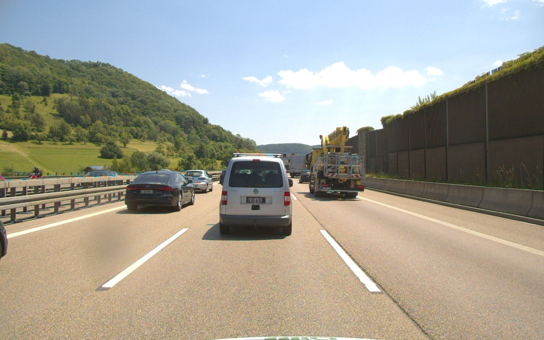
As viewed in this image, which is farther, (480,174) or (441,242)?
(480,174)

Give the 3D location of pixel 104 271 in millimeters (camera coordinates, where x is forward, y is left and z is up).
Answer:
(6940, 2605, -1500)

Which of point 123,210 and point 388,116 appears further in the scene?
point 388,116

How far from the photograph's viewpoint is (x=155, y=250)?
873 centimetres

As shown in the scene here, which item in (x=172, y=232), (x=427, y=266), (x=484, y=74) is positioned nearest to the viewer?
(x=427, y=266)

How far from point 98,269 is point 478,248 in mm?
7178

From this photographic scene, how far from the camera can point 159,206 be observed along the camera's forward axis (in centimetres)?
1570

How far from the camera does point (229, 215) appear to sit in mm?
10173

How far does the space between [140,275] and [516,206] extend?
44.1 feet

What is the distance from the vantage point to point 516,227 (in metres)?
12.8

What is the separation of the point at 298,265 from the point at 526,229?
8.07m

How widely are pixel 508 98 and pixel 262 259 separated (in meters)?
16.5

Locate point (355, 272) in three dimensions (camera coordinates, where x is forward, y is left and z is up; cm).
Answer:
(707, -122, -154)

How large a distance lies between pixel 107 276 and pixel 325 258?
3.66 metres

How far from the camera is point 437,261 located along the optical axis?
7912 millimetres

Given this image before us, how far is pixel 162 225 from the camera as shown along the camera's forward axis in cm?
1272

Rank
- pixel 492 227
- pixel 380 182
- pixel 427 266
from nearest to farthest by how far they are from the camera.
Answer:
pixel 427 266 → pixel 492 227 → pixel 380 182

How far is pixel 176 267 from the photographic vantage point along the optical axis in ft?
23.7

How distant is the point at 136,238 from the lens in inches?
399

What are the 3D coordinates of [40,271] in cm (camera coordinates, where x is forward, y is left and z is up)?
(685, 354, -148)

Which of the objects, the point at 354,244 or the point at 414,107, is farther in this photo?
the point at 414,107

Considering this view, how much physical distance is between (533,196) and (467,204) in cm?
451

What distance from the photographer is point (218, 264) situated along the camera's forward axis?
7.46 m
